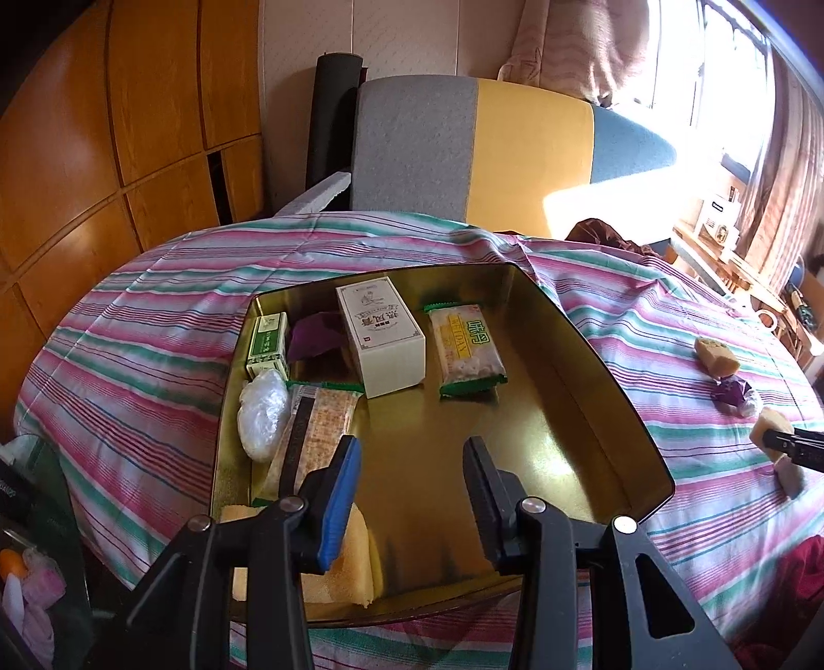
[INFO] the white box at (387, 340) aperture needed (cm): 5.3
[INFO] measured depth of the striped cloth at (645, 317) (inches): 14.2
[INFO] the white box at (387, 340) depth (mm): 231
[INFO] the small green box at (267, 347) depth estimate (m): 0.256
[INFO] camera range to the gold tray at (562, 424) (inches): 9.5
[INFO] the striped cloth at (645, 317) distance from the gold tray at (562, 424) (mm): 270
